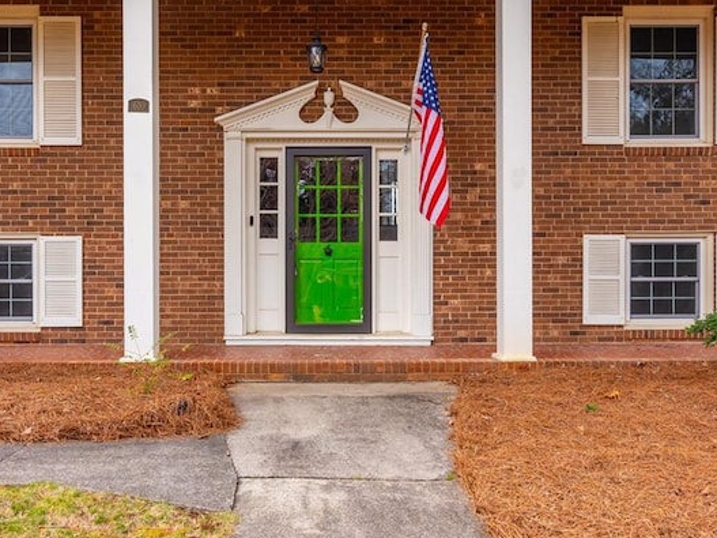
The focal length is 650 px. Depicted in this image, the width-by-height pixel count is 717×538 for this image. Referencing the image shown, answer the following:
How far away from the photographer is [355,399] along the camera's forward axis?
5411 millimetres

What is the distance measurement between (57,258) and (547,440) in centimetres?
559

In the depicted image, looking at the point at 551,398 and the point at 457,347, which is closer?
the point at 551,398

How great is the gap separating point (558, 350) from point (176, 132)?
4781 mm

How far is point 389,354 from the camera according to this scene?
651 centimetres

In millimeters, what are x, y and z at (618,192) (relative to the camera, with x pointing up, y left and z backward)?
(858, -2920, -7403)

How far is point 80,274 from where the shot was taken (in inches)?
281

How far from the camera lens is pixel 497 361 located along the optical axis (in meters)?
6.16

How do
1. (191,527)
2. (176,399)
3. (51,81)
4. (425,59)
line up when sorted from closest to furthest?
(191,527) < (176,399) < (425,59) < (51,81)

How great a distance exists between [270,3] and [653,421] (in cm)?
572

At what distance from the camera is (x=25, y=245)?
721cm

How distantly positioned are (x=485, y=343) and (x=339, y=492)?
4.15 m

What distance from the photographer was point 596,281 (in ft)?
24.2

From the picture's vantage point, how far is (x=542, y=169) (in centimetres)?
735

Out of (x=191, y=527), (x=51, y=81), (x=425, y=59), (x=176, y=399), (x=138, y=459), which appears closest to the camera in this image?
(x=191, y=527)

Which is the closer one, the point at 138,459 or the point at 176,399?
the point at 138,459

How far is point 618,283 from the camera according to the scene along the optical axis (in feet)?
24.2

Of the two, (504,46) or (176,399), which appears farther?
(504,46)

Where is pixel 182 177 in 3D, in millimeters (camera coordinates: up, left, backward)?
(1022, 1969, -7159)

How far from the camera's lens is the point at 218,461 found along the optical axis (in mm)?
3912

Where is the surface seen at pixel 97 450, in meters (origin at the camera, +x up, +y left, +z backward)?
(-1.16, 1.68, -4.06)

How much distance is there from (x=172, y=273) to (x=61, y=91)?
2.36 m

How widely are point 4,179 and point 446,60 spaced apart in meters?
5.14
